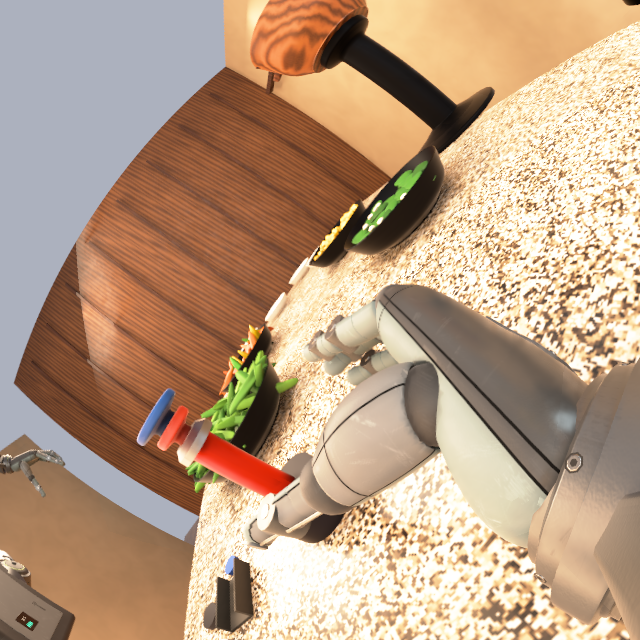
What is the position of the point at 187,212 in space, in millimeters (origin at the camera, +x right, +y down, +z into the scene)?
(-1148, -931, 2434)

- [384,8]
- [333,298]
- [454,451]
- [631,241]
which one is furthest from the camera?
[384,8]

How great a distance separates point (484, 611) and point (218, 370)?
2.690m

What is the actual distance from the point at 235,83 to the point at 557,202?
3261mm

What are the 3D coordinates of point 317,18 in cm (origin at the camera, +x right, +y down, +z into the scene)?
(-0.8, -91.7, 63.6)

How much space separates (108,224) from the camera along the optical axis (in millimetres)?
2270

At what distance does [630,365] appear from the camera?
45 mm

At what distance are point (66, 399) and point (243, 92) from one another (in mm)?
3453

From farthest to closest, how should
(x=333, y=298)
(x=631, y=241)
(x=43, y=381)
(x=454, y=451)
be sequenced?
1. (x=43, y=381)
2. (x=333, y=298)
3. (x=631, y=241)
4. (x=454, y=451)

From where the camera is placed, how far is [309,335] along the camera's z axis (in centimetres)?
88.4

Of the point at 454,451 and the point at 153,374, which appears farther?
the point at 153,374

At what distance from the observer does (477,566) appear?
0.448 ft

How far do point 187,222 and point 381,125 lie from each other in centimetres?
182.6

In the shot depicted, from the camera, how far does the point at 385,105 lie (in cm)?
193.6

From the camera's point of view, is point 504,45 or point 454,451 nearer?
point 454,451

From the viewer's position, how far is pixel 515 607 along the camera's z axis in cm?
9.5

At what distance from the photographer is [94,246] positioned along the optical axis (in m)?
2.228

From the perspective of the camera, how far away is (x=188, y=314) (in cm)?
250.8

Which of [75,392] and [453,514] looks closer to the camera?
[453,514]

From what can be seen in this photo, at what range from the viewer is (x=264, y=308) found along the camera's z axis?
261.8cm

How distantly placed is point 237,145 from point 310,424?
274.4cm

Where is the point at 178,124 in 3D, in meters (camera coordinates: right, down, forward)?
(-1.327, -1.833, 2.325)

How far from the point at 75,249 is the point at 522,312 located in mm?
3190
